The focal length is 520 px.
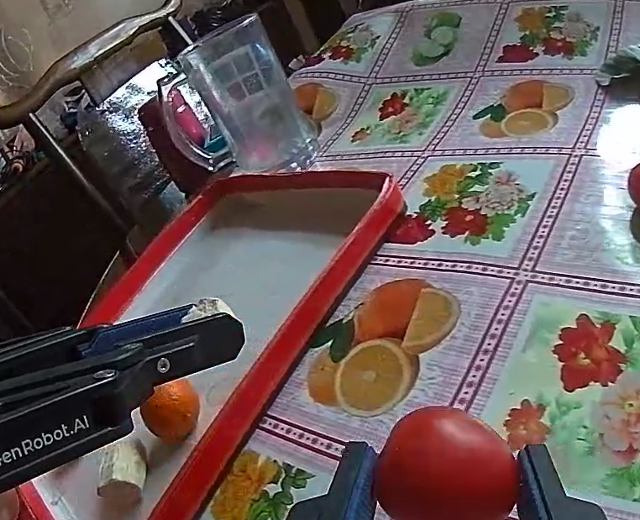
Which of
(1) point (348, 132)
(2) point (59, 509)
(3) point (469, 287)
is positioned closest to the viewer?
(3) point (469, 287)

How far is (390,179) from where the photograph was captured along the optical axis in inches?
13.01

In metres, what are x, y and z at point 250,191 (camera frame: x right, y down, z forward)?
(-0.062, -0.060, 0.449)

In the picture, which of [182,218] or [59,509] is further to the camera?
[182,218]

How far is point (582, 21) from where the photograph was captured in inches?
16.57

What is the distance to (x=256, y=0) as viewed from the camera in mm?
1615

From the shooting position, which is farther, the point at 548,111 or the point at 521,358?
the point at 548,111

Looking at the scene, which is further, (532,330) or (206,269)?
(206,269)

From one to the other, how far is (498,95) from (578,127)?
99 mm

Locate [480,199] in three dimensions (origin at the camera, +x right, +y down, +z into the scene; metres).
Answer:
(0.103, -0.041, 0.324)

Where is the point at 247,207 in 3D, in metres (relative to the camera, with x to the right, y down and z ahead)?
(-0.064, -0.046, 0.449)

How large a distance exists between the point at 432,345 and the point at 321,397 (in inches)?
2.49

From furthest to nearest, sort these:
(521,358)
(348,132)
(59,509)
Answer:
(348,132)
(59,509)
(521,358)

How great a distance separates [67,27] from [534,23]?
150.4 centimetres

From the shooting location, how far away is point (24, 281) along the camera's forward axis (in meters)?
1.189

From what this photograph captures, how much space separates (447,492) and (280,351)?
175 millimetres

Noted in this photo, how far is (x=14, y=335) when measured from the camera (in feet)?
3.892

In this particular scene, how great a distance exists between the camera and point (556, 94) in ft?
1.262

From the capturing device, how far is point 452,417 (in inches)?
4.33

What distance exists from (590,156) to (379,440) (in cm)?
23.3

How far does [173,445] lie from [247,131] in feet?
0.945

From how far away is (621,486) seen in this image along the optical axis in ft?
0.502

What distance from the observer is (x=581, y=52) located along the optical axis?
402 millimetres
